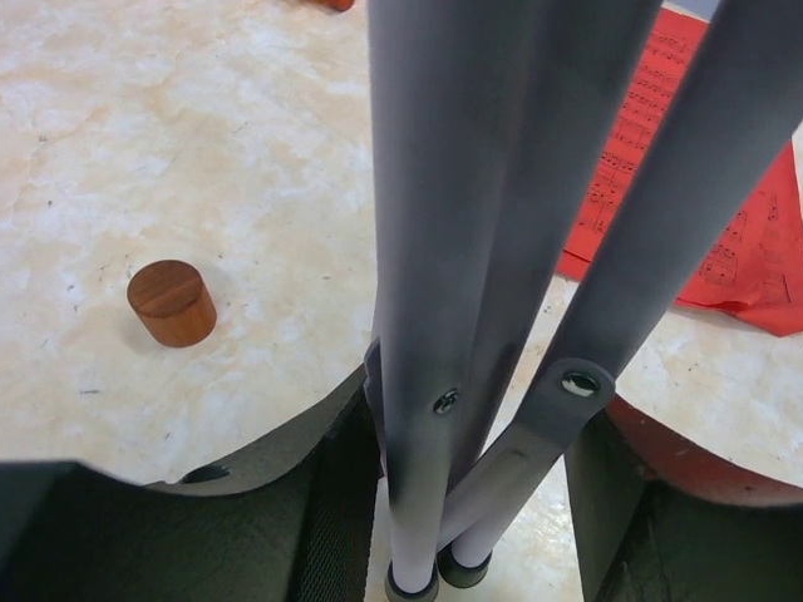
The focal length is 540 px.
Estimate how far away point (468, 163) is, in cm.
6.4
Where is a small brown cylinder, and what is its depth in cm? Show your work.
Location: (168, 300)
Endpoints: (151, 263), (192, 344)
Size in the image = √((192 − 151)² + (344 − 263)²) = 91 px
Actual size ≈ 3.9 cm
Depth = focal length × actual size / size in the image = 540 × 3.9 / 91 = 23.1 cm
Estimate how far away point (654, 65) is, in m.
0.421
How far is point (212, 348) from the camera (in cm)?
24.8
